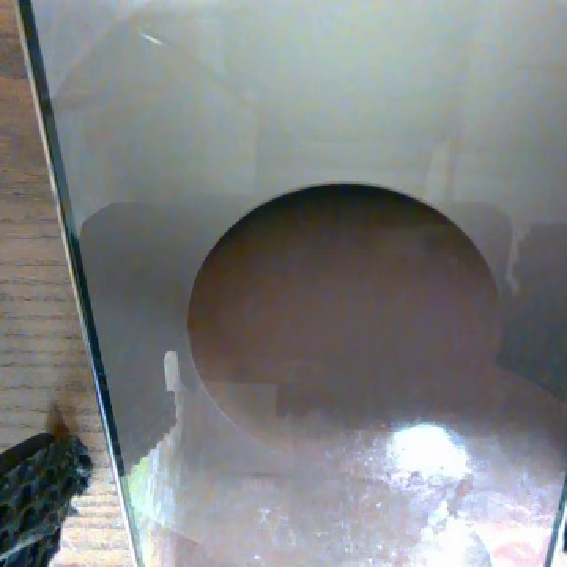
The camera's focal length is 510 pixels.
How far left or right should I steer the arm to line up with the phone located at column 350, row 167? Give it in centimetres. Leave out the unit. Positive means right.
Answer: 0.5
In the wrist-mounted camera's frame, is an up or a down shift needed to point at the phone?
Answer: up
